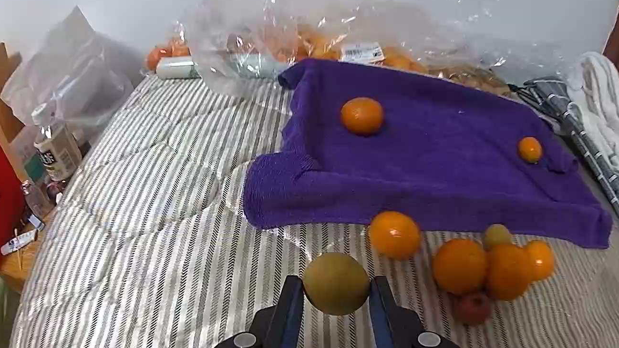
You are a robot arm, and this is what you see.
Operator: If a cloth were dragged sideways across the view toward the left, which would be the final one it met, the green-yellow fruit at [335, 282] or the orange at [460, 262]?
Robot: The green-yellow fruit.
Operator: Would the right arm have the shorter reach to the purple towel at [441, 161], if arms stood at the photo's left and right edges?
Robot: Yes.
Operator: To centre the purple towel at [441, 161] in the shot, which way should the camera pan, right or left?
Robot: Right.
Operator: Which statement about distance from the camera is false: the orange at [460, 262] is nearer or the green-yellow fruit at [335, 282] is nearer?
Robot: The orange is nearer.
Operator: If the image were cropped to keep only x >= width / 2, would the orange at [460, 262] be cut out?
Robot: No.
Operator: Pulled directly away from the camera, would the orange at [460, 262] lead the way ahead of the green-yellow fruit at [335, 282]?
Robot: Yes.
